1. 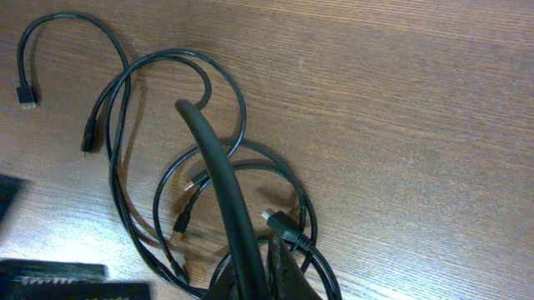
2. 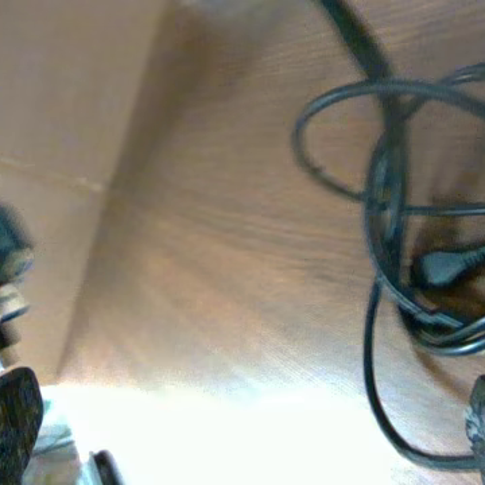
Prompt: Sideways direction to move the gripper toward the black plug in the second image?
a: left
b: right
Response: b

